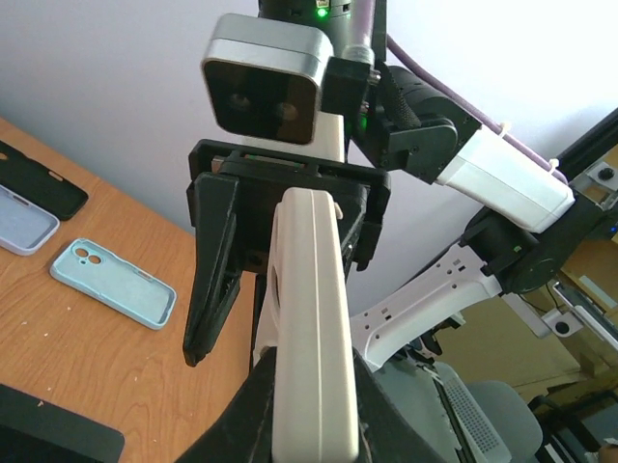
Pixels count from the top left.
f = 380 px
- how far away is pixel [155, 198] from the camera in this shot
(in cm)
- Roughly 71.1 centimetres.
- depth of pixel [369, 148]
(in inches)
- Looks like 10.8 inches.
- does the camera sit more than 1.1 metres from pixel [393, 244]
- nope
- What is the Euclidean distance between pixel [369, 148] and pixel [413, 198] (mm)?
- Best guess: 479 millimetres.
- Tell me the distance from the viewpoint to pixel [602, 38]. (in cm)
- Somewhere near 59.6 centimetres.
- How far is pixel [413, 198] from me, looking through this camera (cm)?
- Approximately 72.5 centimetres.
